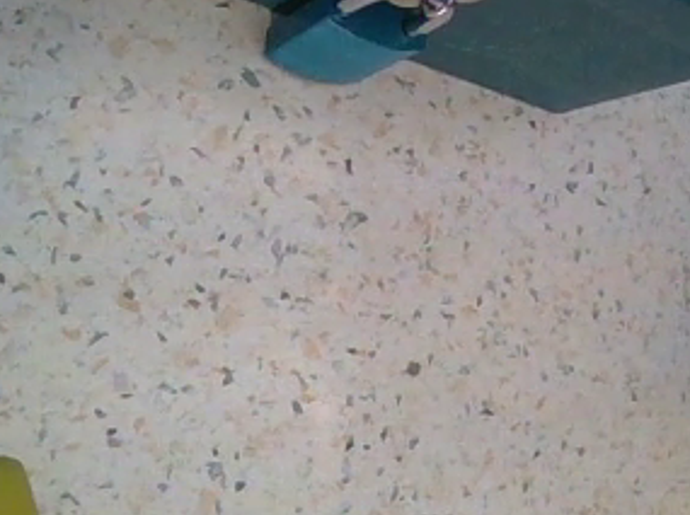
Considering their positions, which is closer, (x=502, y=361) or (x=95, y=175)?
(x=95, y=175)

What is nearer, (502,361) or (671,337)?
(502,361)

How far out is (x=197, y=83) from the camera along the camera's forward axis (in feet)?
0.630

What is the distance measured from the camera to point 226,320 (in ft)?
0.633

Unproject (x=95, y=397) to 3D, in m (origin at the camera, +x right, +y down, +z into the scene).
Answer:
(-0.044, 0.025, 0.178)

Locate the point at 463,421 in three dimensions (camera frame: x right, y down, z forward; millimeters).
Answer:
(28, 38, 224)

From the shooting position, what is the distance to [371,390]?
211 millimetres

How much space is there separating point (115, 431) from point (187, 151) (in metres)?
0.054

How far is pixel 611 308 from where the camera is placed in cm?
25.5

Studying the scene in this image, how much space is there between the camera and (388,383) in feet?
0.700

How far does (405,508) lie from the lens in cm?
21.4

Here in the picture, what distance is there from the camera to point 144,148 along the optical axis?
0.185m

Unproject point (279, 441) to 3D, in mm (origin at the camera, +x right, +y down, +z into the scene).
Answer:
(-13, 37, 198)

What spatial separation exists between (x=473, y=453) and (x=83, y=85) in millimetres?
120

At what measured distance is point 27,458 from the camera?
0.172m

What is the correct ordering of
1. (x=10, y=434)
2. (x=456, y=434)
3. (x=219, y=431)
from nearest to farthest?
(x=10, y=434) → (x=219, y=431) → (x=456, y=434)

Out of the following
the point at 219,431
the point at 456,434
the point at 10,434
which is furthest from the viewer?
the point at 456,434

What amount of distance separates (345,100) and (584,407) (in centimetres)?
10.4

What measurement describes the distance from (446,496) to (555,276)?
0.064m

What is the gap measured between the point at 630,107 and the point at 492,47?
80mm

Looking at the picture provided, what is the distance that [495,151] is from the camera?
0.236 meters

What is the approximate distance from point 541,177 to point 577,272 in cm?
2.8

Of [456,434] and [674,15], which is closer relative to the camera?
[674,15]
